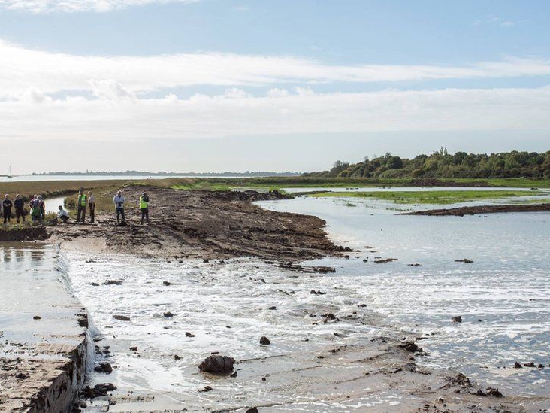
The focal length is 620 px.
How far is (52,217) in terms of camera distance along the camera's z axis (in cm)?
3405

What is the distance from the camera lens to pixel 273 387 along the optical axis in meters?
9.80

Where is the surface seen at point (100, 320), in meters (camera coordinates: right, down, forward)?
(-3.89, 2.53, 13.77)

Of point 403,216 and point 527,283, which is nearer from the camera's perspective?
point 527,283

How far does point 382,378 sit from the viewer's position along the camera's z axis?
1033 cm

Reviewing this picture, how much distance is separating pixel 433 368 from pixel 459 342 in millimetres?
2141

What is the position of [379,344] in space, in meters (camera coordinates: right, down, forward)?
(2.09, 2.77, 12.45)

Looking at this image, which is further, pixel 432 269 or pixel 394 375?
pixel 432 269

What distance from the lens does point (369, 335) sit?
517 inches

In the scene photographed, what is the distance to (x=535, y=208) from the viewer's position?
5925 centimetres

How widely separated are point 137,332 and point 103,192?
189ft

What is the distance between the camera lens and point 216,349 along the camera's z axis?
11.9 metres

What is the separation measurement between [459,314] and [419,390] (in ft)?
20.6

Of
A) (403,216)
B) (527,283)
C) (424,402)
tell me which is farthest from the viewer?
(403,216)

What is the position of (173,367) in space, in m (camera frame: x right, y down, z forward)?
(-1.75, 2.78, 10.69)

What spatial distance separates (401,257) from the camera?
26.6 meters

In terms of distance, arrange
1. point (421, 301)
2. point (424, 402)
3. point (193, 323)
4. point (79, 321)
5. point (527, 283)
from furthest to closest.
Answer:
point (527, 283) > point (421, 301) > point (193, 323) > point (79, 321) > point (424, 402)

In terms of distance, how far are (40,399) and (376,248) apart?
23.6 meters

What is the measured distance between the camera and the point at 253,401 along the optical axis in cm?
913

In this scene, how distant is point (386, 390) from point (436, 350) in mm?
2939

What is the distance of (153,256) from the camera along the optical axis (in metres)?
24.5

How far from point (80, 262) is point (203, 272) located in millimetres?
4655

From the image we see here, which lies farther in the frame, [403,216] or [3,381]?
[403,216]
